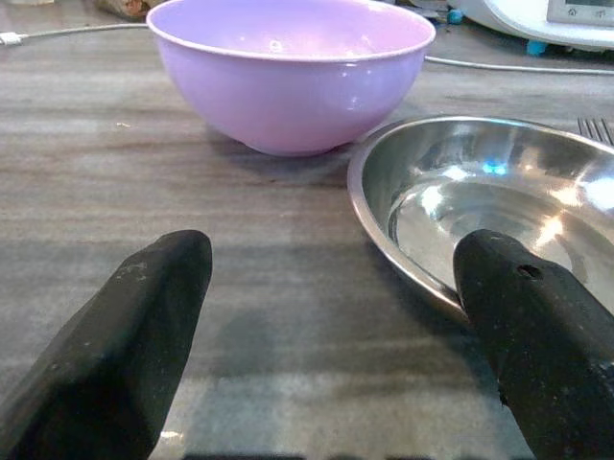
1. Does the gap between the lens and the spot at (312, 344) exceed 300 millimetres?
No.
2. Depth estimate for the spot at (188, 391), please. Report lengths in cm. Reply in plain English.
Relative to the camera, the spot at (188, 391) sits at a depth of 11.1 centimetres.
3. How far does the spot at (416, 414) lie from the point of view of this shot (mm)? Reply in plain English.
The spot at (416, 414) lies at roughly 111 millimetres from the camera.
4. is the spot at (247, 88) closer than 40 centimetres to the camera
Yes.
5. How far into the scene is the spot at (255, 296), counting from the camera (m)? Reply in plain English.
The spot at (255, 296) is at a depth of 0.138 metres.
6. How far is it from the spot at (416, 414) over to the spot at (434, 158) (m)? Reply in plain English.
The direct distance between the spot at (416, 414) and the spot at (434, 158) works out to 0.122 metres.
